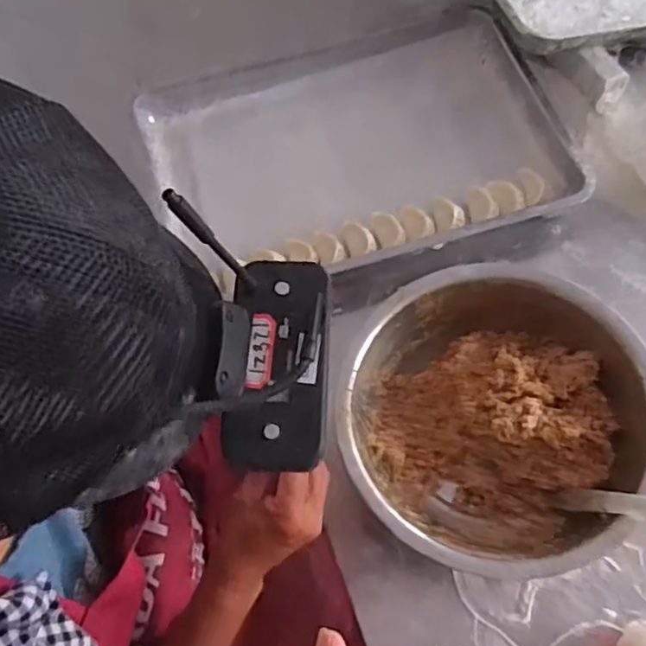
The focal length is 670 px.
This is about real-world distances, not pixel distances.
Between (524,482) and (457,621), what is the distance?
5.44 inches

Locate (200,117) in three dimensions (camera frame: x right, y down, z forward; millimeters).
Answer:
(-157, -264, 871)

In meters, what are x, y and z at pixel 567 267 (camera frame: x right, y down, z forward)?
(0.276, -0.062, 0.744)

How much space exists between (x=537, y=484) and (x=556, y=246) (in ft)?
0.94

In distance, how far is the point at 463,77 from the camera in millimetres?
865

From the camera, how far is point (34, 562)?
0.43 meters

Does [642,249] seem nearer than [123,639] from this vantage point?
No

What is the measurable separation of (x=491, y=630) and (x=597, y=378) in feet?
0.82

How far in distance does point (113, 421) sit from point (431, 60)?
0.76 metres

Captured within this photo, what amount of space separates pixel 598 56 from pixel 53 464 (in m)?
0.81

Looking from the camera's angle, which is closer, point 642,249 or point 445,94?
point 642,249

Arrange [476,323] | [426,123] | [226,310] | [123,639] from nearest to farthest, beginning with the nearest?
[226,310] → [123,639] → [476,323] → [426,123]

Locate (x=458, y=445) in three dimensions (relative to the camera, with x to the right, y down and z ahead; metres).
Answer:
(0.128, 0.116, 0.625)

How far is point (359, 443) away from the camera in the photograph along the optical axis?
59.3cm

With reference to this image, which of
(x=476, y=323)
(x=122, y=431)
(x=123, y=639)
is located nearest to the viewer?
(x=122, y=431)

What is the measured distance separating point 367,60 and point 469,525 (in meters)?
0.59

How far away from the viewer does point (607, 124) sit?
31.98 inches

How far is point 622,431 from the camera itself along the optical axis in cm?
60.6

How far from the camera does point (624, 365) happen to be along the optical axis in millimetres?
603

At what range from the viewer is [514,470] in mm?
616

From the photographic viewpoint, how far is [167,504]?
606 mm

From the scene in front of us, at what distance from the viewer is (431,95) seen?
33.63 inches

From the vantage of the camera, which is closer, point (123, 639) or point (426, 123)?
point (123, 639)
